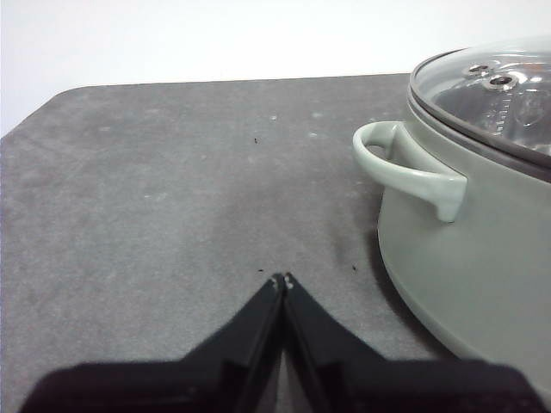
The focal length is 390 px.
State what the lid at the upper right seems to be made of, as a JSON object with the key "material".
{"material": "clear glass or transparent plastic"}
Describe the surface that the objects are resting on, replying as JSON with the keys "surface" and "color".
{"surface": "flat tabletop with a speckled finish", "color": "gray"}
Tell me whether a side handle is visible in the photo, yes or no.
Yes, one is visible.
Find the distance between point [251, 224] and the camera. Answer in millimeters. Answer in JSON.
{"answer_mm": 357}
